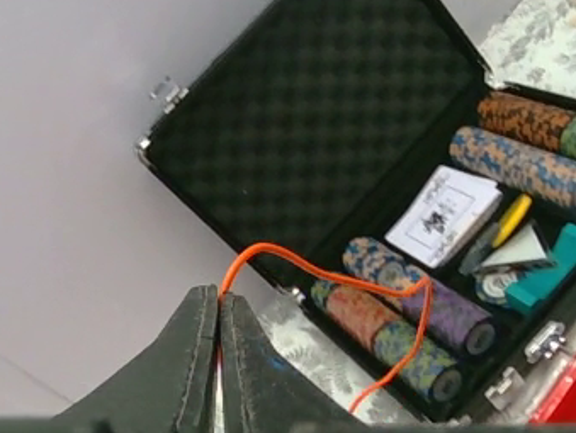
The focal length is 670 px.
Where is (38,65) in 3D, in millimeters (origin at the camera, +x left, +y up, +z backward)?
(204, 124, -529)

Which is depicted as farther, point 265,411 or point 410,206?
point 410,206

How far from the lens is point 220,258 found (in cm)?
67.9

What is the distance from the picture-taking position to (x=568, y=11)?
73.0cm

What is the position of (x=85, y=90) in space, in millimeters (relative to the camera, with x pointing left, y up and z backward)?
(172, 107, -557)

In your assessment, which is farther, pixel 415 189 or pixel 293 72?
pixel 415 189

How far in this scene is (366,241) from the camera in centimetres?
62.3

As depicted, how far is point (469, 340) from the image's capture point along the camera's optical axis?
0.511 m

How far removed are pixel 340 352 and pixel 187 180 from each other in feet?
0.690

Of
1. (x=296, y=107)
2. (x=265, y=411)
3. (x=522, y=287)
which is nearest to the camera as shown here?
(x=265, y=411)

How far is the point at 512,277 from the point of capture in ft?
1.788

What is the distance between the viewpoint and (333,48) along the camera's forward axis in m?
0.617

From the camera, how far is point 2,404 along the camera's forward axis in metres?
0.593

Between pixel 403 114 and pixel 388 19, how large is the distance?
0.298 ft

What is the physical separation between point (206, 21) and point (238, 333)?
530mm

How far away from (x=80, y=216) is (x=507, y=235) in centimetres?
36.4

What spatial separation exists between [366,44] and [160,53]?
190 mm

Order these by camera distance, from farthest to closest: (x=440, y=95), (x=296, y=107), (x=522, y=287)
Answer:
(x=440, y=95) → (x=296, y=107) → (x=522, y=287)

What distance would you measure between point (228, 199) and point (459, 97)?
0.823ft

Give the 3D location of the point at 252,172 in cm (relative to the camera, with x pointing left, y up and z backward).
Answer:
(3.3, 4.0, -61.2)

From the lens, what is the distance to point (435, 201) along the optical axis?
62.6 cm

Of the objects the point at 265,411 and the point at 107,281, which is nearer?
the point at 265,411

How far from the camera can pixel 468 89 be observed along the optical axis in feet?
2.201
